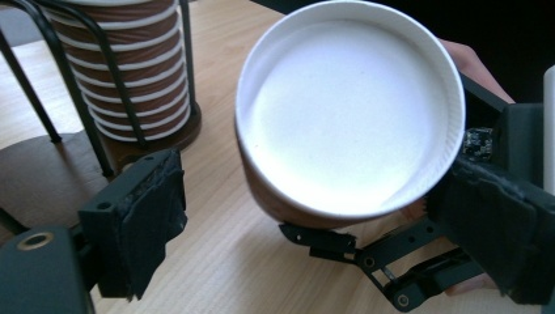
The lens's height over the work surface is two hundred millimetres.
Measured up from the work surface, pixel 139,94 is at sixty-seven millimetres.
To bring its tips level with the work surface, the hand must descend one hundred fifteen millimetres.
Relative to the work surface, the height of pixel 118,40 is one hundred ten millimetres.
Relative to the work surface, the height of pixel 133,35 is one hundred twelve millimetres.
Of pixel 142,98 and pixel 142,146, pixel 142,98 is higher.
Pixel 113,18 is one hundred twenty-four millimetres above the work surface.
